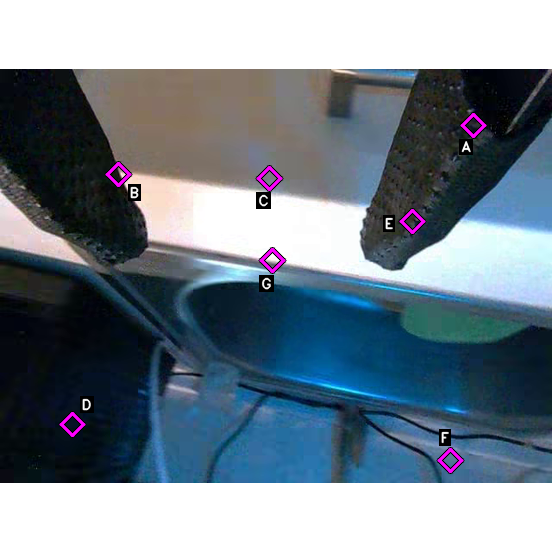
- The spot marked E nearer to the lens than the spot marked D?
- yep
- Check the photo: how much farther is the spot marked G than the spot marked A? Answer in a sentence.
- The depth gap between the spot marked A and the farther spot marked G is 0.177 meters.
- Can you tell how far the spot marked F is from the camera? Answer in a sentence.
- The image puts the spot marked F at a depth of 0.595 meters.
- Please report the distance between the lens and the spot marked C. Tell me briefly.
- The depth of the spot marked C is 0.176 meters.
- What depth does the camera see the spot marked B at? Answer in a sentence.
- As far as I can tell, the spot marked B is 0.091 meters from the camera.
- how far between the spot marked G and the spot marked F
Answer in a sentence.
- From the spot marked G to the spot marked F it is 0.576 meters.
